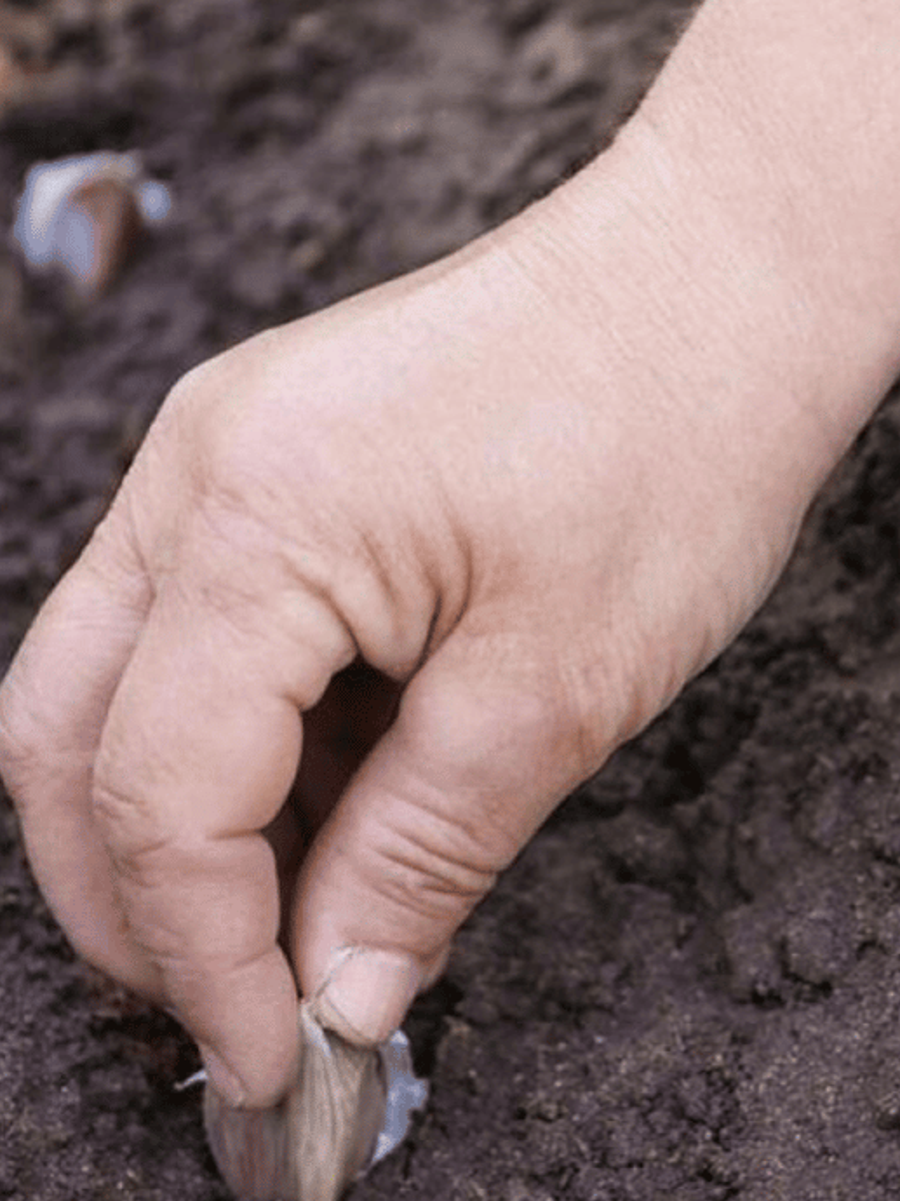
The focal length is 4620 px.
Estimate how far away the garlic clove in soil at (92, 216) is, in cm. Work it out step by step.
Edge pixels: (135, 153), (32, 268)
Actual size ≈ 2.6 cm
Apparent size = √((135 - 32)² + (268 - 153)²) = 154 px
Depth = focal length × actual size / apparent size = 4620 × 2.6 / 154 = 78.0 cm
